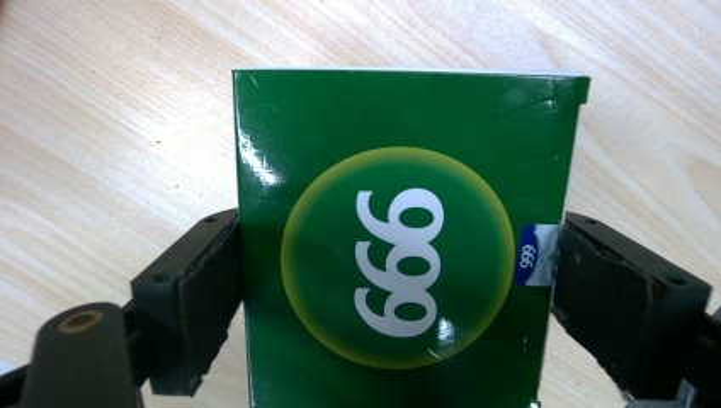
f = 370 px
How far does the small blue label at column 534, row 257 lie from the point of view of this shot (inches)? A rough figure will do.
3in
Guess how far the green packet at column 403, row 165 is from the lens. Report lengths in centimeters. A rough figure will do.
8cm
